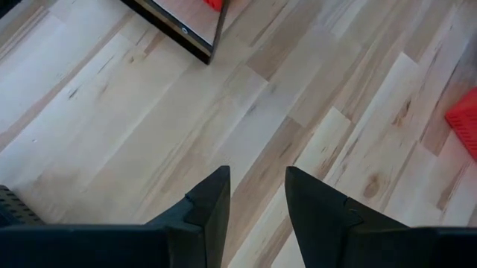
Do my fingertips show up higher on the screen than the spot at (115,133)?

no

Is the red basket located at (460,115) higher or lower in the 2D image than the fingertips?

higher

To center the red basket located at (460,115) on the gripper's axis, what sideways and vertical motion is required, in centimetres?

right: 30.2 centimetres / down: 3.3 centimetres

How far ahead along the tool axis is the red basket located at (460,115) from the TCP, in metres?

0.233 metres

